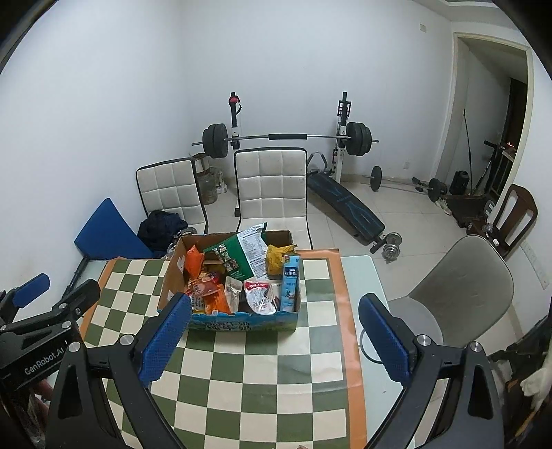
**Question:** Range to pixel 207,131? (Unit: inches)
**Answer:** Measured from the camera, pixel 207,131 is 62 inches away.

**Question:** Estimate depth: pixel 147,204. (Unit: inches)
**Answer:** Along the camera's viewing axis, pixel 147,204 is 45 inches out.

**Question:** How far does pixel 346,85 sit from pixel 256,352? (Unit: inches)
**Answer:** A straight line from pixel 256,352 to pixel 346,85 would be 86 inches long.

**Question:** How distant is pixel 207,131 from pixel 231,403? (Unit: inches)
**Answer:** The estimated distance from pixel 207,131 to pixel 231,403 is 71 inches.

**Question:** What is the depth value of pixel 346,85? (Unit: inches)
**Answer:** The camera sees pixel 346,85 at a depth of 63 inches.

